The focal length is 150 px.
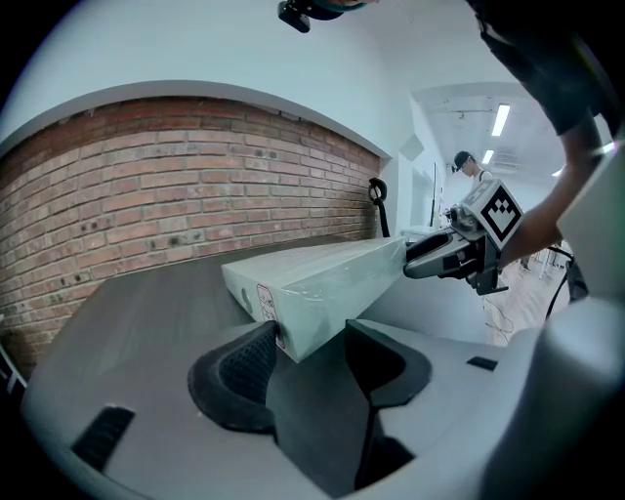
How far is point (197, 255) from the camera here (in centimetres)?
51.9

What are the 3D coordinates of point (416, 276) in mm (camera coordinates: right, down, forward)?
(146, 39, 183)

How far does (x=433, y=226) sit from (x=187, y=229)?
2.573 metres

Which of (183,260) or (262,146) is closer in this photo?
(183,260)

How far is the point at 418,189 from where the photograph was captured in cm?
167.6

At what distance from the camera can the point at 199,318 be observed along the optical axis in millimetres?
215

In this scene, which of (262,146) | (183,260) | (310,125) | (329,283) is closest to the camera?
(329,283)

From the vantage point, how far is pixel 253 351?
0.244 feet

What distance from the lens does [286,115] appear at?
601 millimetres

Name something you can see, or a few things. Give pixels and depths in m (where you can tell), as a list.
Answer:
- small label [265,304]: 0.113 m
- clear film [342,278]

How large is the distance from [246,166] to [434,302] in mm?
804

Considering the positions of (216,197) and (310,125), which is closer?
(216,197)

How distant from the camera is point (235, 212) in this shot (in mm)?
591

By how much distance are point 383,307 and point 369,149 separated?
1212 millimetres

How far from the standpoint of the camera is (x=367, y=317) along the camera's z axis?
240mm

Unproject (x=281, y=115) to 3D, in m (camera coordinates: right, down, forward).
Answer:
(-0.164, -0.684, 0.594)

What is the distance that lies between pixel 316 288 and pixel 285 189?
2.335ft

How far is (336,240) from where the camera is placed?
818 millimetres
